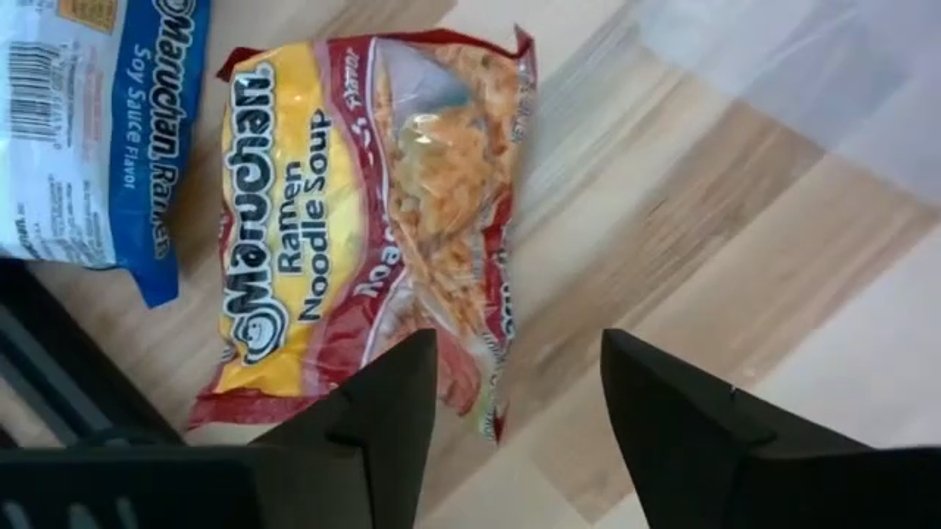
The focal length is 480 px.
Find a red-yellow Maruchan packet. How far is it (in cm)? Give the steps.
Location: (368, 221)
Edge pixels: (224, 217), (505, 240)
Size in pixels = √((505 − 224)² + (240 − 217)²) = 282 px
Real size ≈ 9.5 cm
Depth = focal length × real size / size in pixels = 480 × 9.5 / 282 = 16.2 cm
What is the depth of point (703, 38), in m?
0.189
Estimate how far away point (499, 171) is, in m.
0.155
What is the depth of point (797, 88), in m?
0.187
